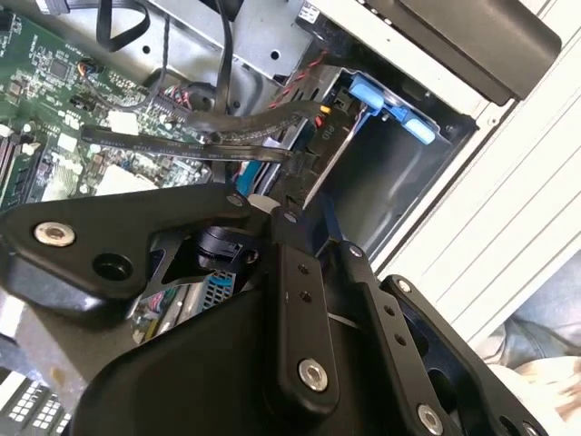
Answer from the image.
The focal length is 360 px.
Prompt: The surface at (459, 254) is how far from the camera? Round it. Reply in plain English.
Response: Looking through the camera, the surface at (459, 254) is about 39 centimeters away.

Prompt: Please report the distance between the lens and the surface at (254, 93). Round it. Reply in plain English.
Response: Looking through the camera, the surface at (254, 93) is about 30 centimeters away.

Prompt: How far into the scene is the surface at (175, 99), counting from the camera? Round it. Reply in plain English.
Response: The surface at (175, 99) is at a depth of 29 centimeters.

Prompt: What's the range from the camera to the surface at (84, 189)? Round it. Reply in plain English.
Response: The picture puts the surface at (84, 189) at a depth of 31 centimeters.

Prompt: I need to know if the surface at (275, 401) is closer than 10 centimeters to the camera. Answer yes or no.
Response: Yes.

